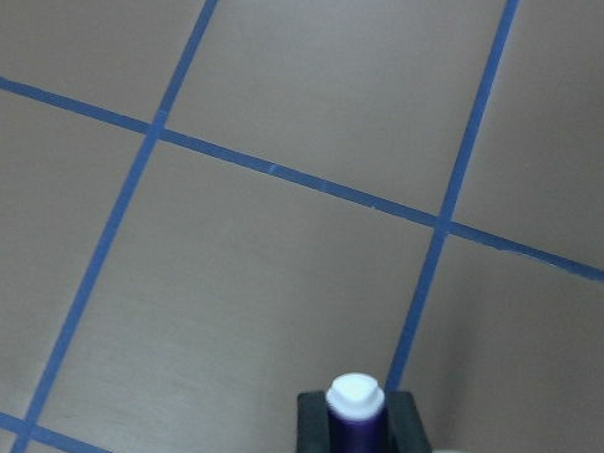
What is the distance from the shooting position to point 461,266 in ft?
1.447

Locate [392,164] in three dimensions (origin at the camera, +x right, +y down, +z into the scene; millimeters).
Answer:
(72, -49, 458)

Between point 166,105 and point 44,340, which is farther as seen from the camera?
point 166,105

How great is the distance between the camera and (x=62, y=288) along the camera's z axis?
0.439m

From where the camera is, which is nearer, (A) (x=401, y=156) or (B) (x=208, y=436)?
(B) (x=208, y=436)

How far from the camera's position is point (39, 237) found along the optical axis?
0.447 metres

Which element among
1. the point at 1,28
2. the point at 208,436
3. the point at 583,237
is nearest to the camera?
the point at 208,436

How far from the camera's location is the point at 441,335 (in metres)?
0.431

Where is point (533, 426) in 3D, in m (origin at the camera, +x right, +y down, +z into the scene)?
(0.168, 0.145, 0.417)

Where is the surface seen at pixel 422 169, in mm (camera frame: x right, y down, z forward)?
(96, -45, 457)

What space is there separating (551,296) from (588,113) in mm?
154

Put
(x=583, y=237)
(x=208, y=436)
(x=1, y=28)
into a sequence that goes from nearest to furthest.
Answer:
1. (x=208, y=436)
2. (x=583, y=237)
3. (x=1, y=28)

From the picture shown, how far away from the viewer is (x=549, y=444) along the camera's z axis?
16.33 inches

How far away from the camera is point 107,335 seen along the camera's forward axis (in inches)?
17.00

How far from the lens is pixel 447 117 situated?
46.6cm

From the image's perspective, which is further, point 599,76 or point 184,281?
point 599,76

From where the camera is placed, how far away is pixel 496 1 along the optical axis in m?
0.487

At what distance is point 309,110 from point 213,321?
184mm

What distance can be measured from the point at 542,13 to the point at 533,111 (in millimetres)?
90

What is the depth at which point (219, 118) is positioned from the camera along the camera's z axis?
0.466 metres

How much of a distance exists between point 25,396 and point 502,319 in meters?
0.356

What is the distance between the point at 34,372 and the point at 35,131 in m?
0.188

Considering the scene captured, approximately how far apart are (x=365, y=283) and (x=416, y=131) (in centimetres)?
13.0
